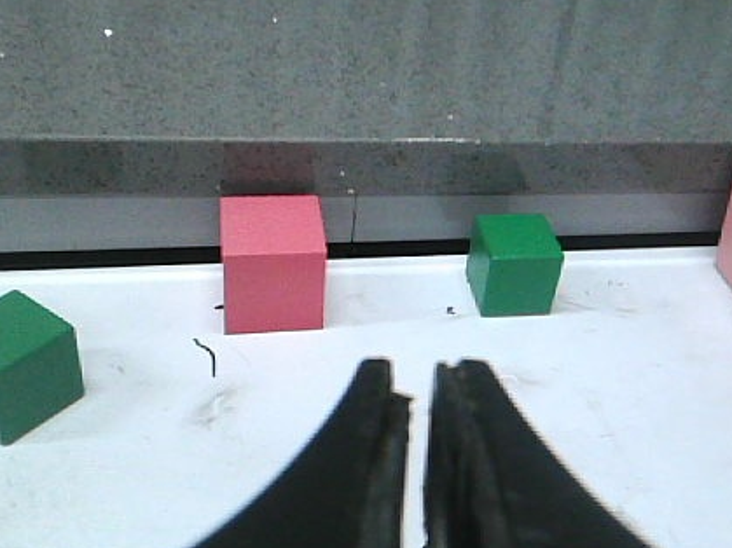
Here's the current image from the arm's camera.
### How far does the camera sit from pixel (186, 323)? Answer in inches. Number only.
21.1

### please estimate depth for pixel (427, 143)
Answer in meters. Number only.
0.546

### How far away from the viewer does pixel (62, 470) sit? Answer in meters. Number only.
0.445

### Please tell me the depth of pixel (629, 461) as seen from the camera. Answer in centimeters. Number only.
46.8

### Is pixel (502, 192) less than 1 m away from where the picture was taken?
Yes

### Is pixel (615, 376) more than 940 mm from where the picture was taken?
No

